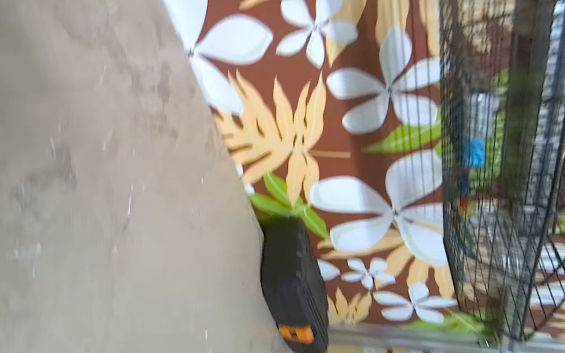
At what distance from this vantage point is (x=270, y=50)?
0.488 m

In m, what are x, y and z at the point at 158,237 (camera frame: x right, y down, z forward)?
(-0.112, 0.051, 0.316)

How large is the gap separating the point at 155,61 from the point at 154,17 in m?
0.051

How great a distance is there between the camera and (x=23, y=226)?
7.06 inches

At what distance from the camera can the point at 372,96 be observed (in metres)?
0.531

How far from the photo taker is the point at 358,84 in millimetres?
518

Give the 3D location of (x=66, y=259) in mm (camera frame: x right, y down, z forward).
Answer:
(-136, 50, 211)

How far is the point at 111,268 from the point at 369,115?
1.344ft

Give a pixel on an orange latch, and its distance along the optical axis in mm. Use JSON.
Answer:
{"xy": [296, 334], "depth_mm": 710}

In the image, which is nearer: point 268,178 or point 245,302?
point 245,302

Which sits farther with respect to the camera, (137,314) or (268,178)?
(268,178)

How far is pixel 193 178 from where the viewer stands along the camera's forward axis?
1.307 feet

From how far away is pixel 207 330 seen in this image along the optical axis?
40.3 centimetres

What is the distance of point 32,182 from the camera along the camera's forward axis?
18.5cm

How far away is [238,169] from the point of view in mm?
617

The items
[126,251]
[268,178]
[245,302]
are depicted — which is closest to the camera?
[126,251]

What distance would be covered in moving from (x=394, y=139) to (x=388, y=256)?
0.265 m

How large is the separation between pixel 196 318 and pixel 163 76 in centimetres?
23.7
